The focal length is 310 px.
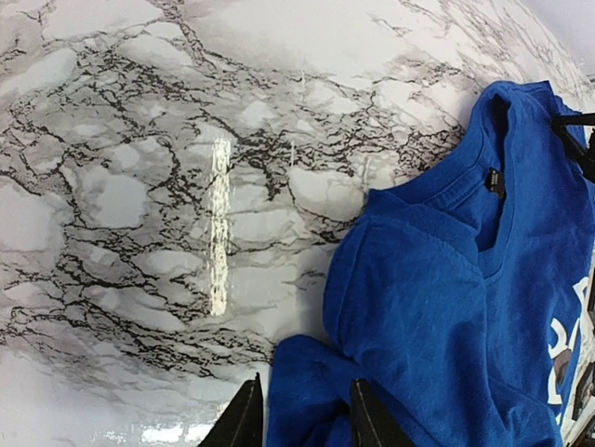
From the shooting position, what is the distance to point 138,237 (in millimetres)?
109

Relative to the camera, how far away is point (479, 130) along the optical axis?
179mm

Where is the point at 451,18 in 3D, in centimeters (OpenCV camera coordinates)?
(12.5, -17.9, 20.4)

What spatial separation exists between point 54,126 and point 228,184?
0.080 meters

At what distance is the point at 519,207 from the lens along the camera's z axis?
0.204m

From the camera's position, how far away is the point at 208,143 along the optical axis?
0.400ft

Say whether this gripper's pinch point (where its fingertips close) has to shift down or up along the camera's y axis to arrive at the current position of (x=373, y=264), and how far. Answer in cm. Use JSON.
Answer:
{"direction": "up", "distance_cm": 4.0}

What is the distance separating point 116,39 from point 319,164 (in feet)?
0.369

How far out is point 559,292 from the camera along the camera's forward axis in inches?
7.77

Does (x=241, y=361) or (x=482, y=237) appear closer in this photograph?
(x=241, y=361)

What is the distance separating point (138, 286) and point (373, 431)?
3.74 inches

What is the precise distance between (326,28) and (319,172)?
87 millimetres

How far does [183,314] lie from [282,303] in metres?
0.041

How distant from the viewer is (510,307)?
0.184 meters

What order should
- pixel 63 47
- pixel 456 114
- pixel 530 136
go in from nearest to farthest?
pixel 63 47 < pixel 456 114 < pixel 530 136

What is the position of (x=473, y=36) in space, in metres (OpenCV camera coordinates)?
(0.152, -0.172, 0.215)

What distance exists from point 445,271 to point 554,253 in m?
0.184

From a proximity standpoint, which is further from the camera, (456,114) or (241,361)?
(456,114)

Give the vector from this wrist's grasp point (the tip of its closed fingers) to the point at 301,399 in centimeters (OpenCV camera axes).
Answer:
(-0.2, 2.1, 3.1)

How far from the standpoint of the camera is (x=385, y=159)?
15.8cm

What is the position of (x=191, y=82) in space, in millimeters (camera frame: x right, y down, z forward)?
(-49, -64, 120)

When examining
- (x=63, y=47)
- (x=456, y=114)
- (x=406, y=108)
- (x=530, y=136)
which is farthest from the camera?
(x=530, y=136)

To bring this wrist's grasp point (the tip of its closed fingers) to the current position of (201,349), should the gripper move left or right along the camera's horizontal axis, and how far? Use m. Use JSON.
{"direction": "left", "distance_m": 0.042}

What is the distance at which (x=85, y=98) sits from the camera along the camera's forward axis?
0.101m

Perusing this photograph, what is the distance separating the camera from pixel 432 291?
118mm

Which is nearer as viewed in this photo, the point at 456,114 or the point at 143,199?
the point at 143,199

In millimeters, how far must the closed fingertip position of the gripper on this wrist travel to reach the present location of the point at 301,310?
45
